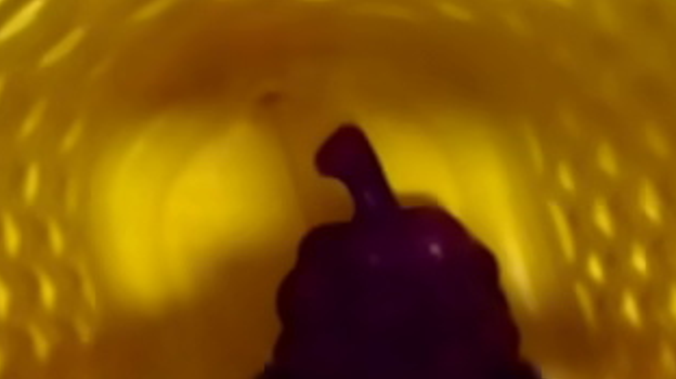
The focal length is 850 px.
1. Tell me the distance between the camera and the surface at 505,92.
23.2 centimetres
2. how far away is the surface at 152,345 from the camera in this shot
25.2 centimetres
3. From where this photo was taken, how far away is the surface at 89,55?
20.6 centimetres
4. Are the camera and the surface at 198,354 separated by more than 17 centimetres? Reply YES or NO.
YES
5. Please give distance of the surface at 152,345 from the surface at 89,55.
9.3 centimetres
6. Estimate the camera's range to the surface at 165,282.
25.5 centimetres
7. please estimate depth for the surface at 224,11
21.8 centimetres
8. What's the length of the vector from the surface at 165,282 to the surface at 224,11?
8.7 centimetres
